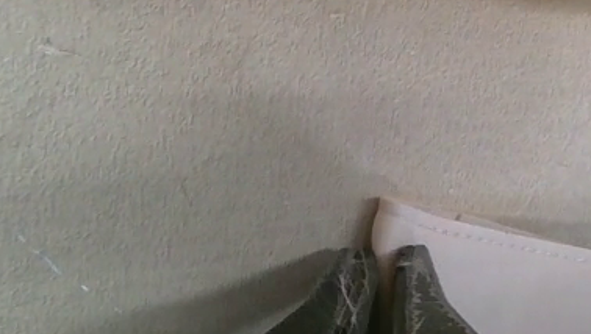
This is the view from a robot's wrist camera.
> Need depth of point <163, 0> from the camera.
12 centimeters
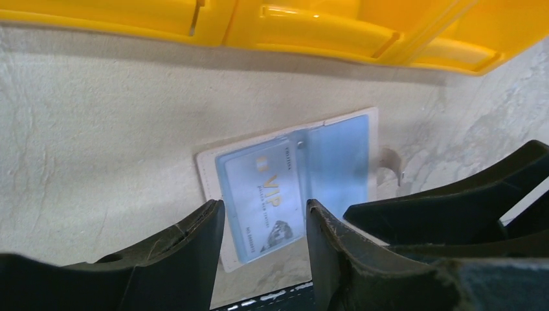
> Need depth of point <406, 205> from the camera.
18 centimeters
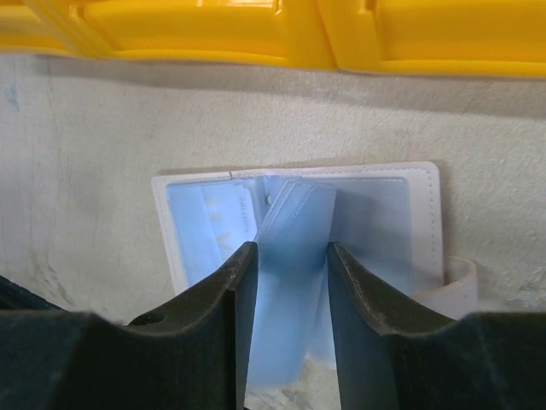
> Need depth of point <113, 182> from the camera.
25 centimeters
